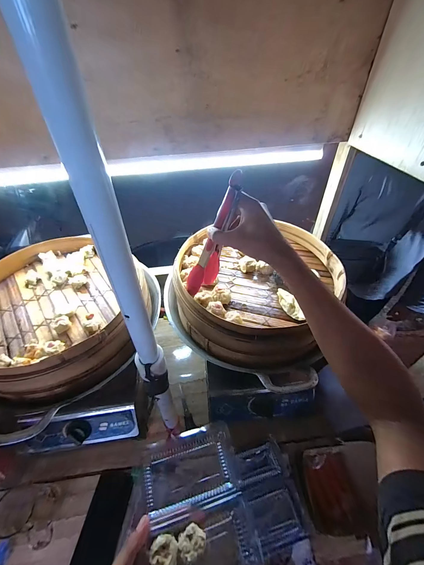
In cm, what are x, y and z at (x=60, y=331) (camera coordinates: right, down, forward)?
(-31.6, 10.2, 49.7)

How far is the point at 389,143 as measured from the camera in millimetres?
459

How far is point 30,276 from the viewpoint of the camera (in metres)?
0.600

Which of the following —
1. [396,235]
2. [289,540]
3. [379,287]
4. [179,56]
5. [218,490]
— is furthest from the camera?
[379,287]

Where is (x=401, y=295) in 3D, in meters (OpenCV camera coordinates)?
(0.902, 0.064, 1.125)

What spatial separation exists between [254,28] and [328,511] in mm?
934

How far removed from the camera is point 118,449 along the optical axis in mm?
632

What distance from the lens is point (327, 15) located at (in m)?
0.420

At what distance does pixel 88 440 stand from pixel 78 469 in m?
0.097

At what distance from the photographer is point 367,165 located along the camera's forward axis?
85.2 centimetres

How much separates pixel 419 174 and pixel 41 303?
2.659ft

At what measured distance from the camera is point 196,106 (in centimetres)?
50.3

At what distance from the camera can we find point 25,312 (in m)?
0.544

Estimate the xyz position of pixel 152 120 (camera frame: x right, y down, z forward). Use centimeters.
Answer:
(-12.9, -34.9, 50.4)

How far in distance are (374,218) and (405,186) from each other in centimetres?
15.6

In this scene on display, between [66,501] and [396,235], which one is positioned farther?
[396,235]

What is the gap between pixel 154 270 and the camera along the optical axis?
71.1cm

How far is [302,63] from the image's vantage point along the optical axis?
46.8cm

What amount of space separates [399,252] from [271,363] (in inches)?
32.50

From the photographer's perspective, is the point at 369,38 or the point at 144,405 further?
the point at 144,405

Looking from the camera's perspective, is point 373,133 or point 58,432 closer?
point 373,133

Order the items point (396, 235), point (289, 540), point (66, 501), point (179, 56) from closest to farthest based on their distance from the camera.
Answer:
point (179, 56) → point (289, 540) → point (66, 501) → point (396, 235)

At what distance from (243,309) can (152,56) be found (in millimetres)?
523
